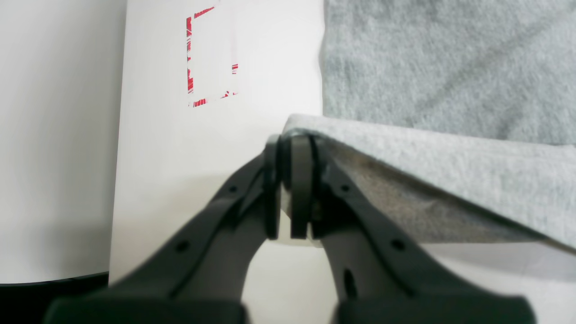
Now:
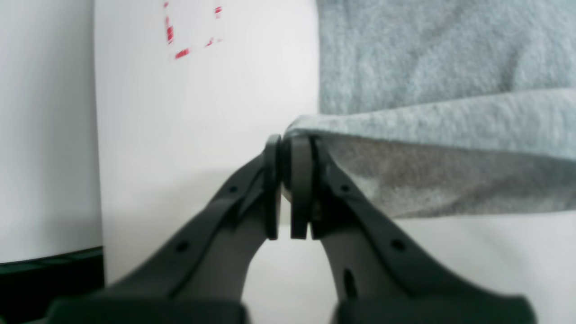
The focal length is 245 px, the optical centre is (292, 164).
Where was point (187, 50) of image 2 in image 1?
[205, 100]
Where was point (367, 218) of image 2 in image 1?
on the gripper
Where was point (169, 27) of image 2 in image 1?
[190, 78]
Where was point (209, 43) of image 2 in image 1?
[225, 96]
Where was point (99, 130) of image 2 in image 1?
[118, 165]
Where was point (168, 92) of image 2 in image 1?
[185, 135]
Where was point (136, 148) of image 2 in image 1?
[150, 185]
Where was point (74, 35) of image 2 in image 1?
[105, 74]
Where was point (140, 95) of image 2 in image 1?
[158, 136]
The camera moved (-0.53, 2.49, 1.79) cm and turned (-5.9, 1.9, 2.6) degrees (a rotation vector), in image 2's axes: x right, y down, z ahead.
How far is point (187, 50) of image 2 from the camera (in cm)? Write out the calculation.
In image 1: (205, 100)
Lens distortion: small
Corrected for the turn = (205, 100) rotated by (5.9, -1.9, -2.6) degrees = (189, 76)
Parallax in y = 76 − 50 = 26 px
Pixels from centre = 76 − 164 = -88 px
Depth = (focal length × move down − pixels from centre × move ahead) / parallax = (245 × 2.49 − (-88) × 1.79) / 26 = (610.05 − (-157.52)) / 26 = 767.57 / 26 = 29.5 cm
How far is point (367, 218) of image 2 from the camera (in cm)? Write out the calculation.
In image 1: it moves with the camera, so can't triangulate
Estimated depth ≈ 7.2 cm
